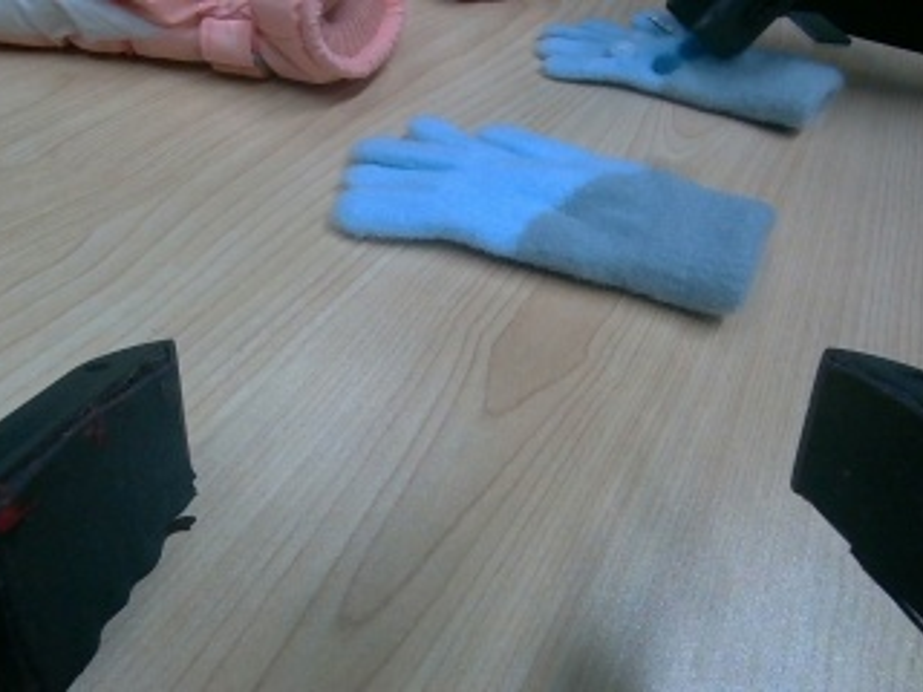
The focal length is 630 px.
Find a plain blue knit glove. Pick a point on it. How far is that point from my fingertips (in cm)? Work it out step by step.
Where the fingertips would meet: pixel (486, 388), depth ~ 11.4 cm
Plain blue knit glove: pixel (771, 87), depth ~ 26.9 cm
Ahead = object depth - fingertip depth = 26.9 - 11.4 = 15.5 cm
Right of the fingertips ~ 13.7 cm
Down from the fingertips ~ -12.0 cm
Distance = sqrt(ahead**2 + right**2 + down**2) = sqrt(15.5**2 + 13.7**2 + (-12.0)**2) = 23.9 cm
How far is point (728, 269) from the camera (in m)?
0.175
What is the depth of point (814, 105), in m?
0.266
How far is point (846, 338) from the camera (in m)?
0.182
